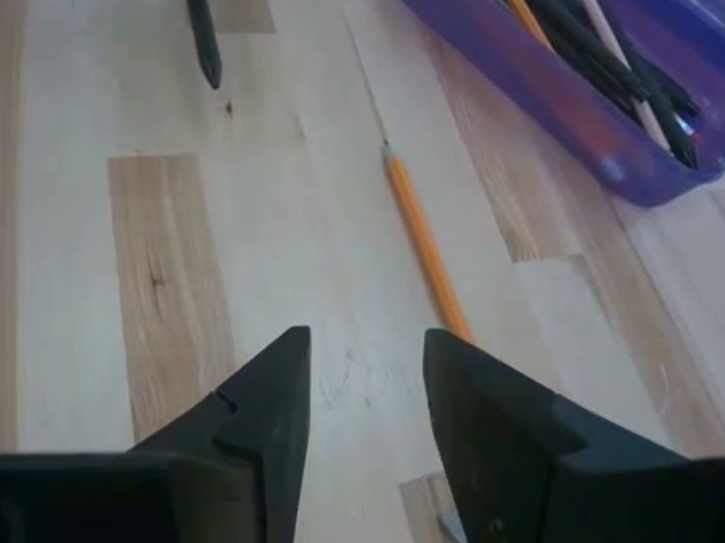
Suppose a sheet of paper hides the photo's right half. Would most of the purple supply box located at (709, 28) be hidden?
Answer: yes
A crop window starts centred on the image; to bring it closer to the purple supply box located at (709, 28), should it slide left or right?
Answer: right
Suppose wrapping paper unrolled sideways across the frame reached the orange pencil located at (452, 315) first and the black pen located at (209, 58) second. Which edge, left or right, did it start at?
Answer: right
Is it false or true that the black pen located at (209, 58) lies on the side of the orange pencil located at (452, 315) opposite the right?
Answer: true
